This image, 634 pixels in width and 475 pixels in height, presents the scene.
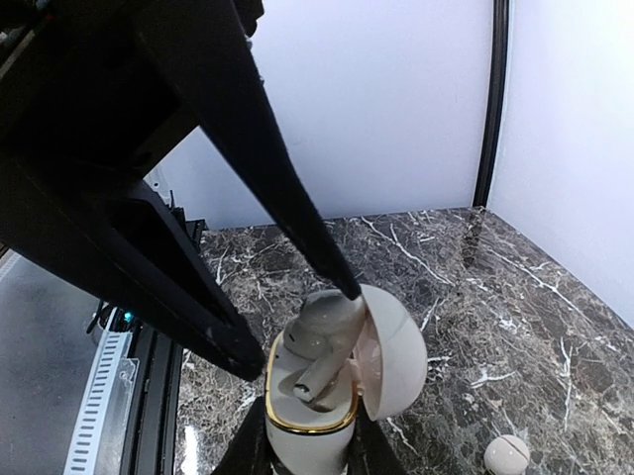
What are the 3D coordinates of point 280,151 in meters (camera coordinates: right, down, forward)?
(-0.005, -0.016, 0.061)

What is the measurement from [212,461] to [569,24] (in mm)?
918

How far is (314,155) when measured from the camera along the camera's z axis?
719mm

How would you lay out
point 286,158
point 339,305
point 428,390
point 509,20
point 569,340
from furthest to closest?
point 509,20 > point 569,340 > point 428,390 > point 339,305 > point 286,158

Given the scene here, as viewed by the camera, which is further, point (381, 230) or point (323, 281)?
point (381, 230)

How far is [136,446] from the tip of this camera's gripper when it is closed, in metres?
0.31

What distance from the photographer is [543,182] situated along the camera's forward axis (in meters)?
0.62

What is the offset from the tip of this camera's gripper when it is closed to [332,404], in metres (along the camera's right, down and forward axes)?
(0.005, -0.014, -0.022)

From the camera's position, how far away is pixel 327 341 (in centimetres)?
8.3

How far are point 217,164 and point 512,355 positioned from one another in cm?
64.2

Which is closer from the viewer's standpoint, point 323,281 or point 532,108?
point 323,281

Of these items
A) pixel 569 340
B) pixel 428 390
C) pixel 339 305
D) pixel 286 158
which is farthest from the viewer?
pixel 569 340

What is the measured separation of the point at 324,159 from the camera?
0.73 meters

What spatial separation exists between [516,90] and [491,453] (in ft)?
2.52

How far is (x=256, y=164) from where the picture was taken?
0.06m

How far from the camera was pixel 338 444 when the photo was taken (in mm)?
66

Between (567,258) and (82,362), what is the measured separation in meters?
0.88

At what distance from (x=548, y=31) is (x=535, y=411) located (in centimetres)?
72.5

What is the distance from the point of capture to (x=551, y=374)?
0.34m

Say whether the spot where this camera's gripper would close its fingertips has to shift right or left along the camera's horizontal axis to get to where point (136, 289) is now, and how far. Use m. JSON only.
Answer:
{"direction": "left", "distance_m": 0.035}

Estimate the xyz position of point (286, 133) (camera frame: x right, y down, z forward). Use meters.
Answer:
(-0.044, -0.220, 0.686)

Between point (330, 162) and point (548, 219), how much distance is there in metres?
0.51

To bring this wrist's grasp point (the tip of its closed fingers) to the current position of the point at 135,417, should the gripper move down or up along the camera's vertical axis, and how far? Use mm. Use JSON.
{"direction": "down", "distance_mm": 148}

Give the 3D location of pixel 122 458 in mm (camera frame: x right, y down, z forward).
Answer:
(-190, 226, 261)

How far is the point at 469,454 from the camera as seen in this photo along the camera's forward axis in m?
0.27

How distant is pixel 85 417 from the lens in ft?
0.98

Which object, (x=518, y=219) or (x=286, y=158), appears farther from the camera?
(x=518, y=219)
